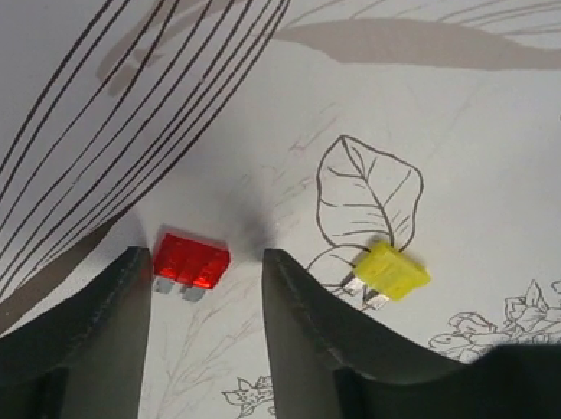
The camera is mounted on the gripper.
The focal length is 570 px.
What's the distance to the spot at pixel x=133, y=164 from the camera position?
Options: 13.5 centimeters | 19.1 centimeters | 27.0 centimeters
13.5 centimeters
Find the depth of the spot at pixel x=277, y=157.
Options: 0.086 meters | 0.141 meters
0.141 meters
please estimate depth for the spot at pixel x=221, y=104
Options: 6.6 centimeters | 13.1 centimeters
13.1 centimeters
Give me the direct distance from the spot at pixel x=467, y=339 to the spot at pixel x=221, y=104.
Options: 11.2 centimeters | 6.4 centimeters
11.2 centimeters
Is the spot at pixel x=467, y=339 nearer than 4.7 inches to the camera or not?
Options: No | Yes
No
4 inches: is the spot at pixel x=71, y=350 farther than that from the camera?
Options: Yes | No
No
